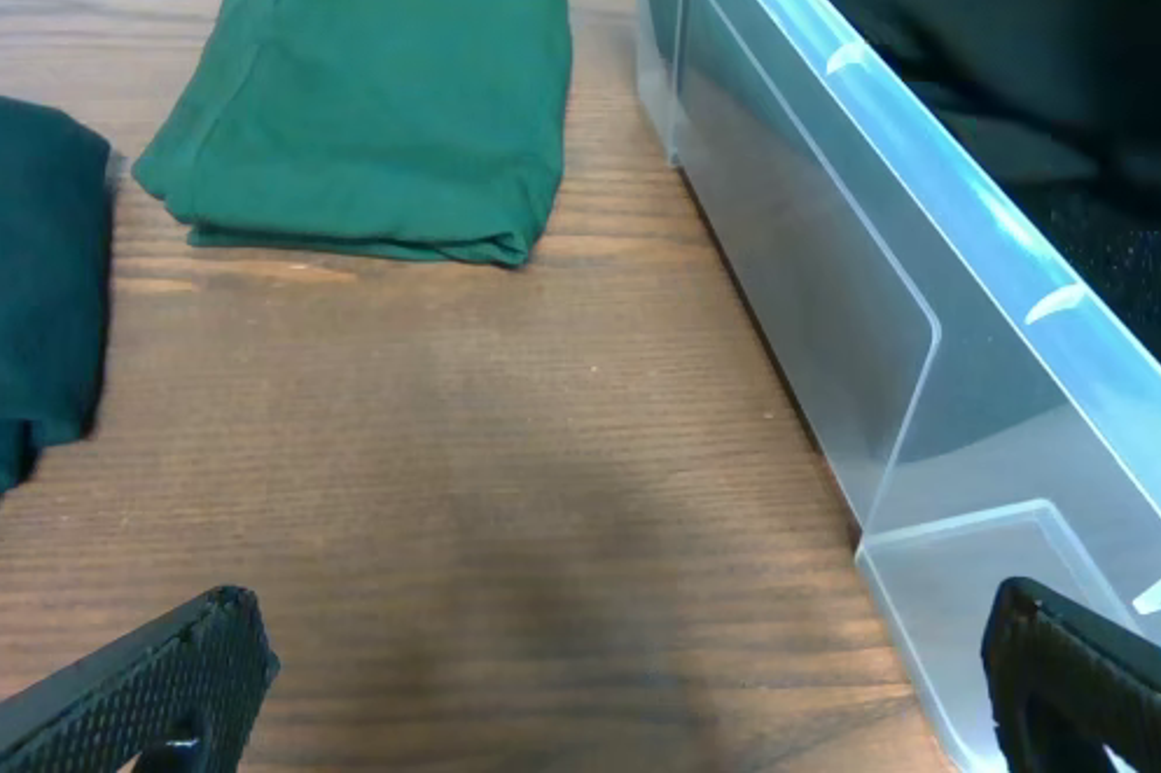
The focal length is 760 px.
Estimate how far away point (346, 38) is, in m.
0.352
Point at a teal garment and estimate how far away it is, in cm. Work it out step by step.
Location: (360, 131)
Edges: (191, 78), (564, 102)
Apparent size = √((564 − 191)² + (102 − 78)²) = 374 px
Real size ≈ 16.2 cm
Distance = focal length × real size / apparent size = 760 × 16.2 / 374 = 32.9 cm
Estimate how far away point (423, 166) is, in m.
0.309
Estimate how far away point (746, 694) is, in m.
0.208
